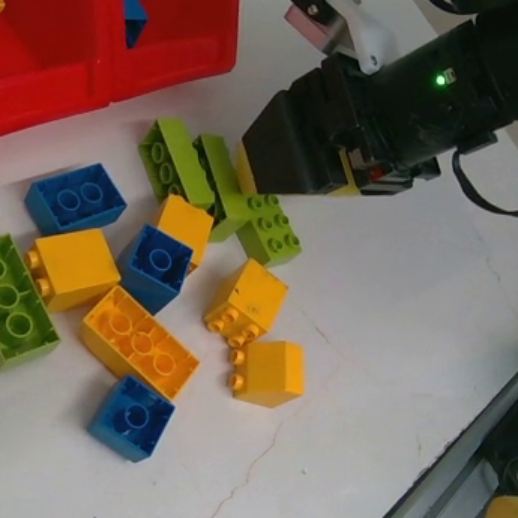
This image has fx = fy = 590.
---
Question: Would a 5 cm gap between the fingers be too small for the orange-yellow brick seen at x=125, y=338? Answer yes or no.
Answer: No

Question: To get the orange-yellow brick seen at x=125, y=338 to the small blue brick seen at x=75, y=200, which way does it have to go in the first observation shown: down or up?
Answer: Up

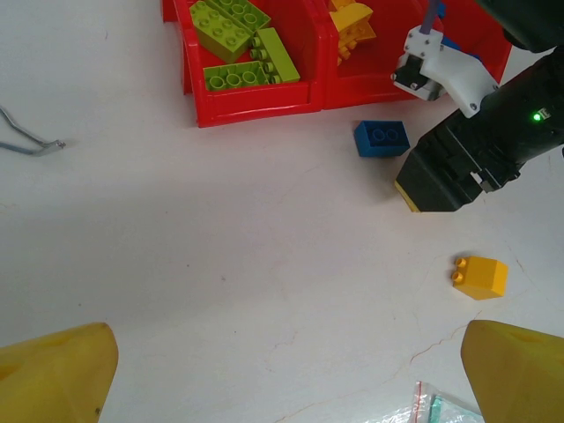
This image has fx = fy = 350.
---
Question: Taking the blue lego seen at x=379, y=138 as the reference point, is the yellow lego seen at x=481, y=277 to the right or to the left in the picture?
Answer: Right

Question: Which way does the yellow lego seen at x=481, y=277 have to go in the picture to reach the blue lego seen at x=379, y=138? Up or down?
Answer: Up

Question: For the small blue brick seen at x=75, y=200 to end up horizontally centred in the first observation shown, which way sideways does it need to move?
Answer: Right

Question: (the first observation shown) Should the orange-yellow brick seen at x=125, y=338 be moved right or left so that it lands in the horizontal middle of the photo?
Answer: Right

